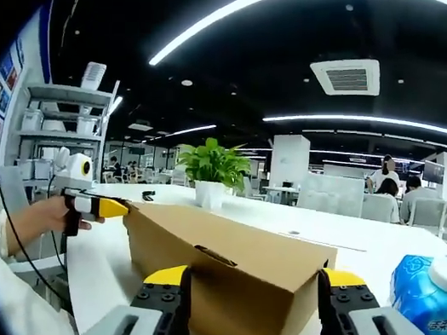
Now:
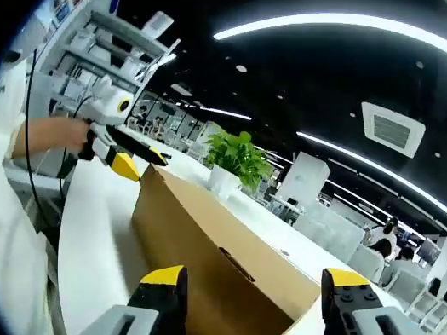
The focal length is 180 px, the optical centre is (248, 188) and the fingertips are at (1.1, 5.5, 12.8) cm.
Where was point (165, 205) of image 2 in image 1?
[155, 236]
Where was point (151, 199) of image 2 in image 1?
[139, 235]
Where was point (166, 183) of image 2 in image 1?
[144, 214]
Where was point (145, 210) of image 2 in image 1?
[139, 248]
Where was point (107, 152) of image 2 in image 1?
[90, 204]
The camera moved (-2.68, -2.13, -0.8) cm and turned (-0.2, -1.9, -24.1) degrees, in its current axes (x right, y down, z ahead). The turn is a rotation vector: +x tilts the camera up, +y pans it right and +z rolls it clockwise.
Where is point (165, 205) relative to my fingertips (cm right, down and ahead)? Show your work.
Same point in image 1: (155, 236)
Lens distortion: too large to triangulate
Estimated depth ≈ 20.7 cm
Right of the camera ≈ -10.4 cm
Down from the camera ≈ 2.1 cm
Offset = (right, down, depth) - fingertips = (-10.4, 2.1, 20.7) - (1.1, 5.5, 12.8) = (-11.5, -3.4, 7.9) cm
Between the fingers? no
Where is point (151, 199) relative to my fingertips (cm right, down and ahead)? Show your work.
Same point in image 1: (139, 235)
Lens distortion: too large to triangulate
Estimated depth ≈ 23.6 cm
Right of the camera ≈ -14.4 cm
Down from the camera ≈ 1.6 cm
Offset = (right, down, depth) - fingertips = (-14.4, 1.6, 23.6) - (1.1, 5.5, 12.8) = (-15.5, -3.9, 10.8) cm
Between the fingers? no
